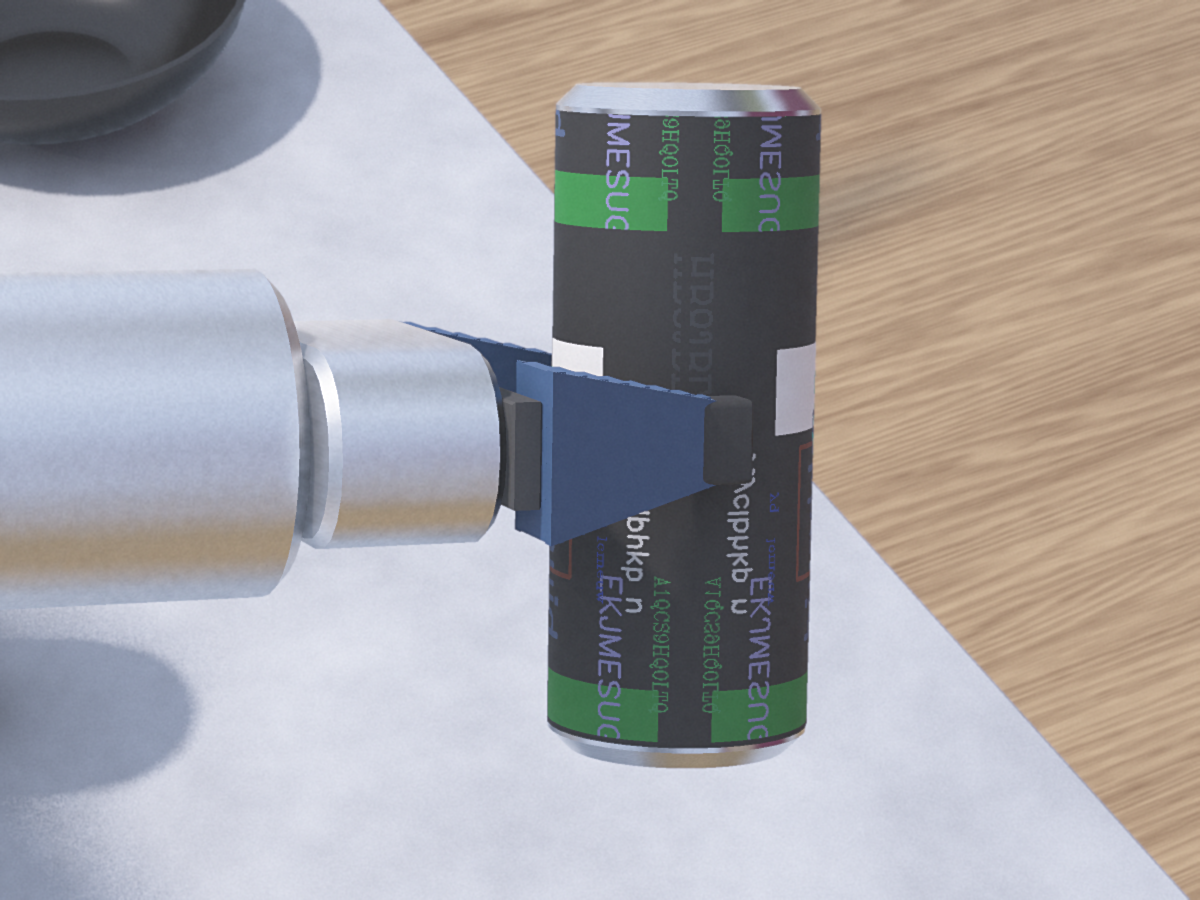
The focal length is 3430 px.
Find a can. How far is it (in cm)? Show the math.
Location: (693, 315)
Edge pixels: (677, 768), (689, 83)
Size in pixels = √((689 − 677)² + (768 − 83)²) = 685 px
Real size ≈ 13.5 cm
Depth = focal length × real size / size in pixels = 3430 × 13.5 / 685 = 67.6 cm
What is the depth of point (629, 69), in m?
2.78
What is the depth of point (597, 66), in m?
2.78
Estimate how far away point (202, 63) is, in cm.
126.6
